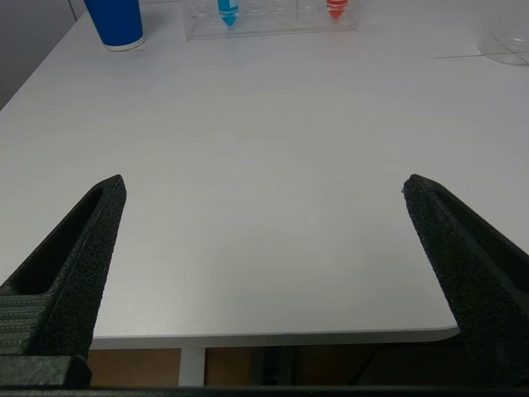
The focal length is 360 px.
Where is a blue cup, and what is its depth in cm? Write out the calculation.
Position in the image: (116, 17)
Edge pixels: (95, 26), (141, 20)
Size in the image = √((141 - 95)² + (26 - 20)²) = 46 px
Actual size ≈ 6.2 cm
Distance from the camera = focal length · actual size / size in the image = 360 · 6.2 / 46 = 48.5 cm
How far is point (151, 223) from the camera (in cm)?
27.1
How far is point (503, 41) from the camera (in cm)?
42.0
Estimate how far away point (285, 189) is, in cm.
28.7
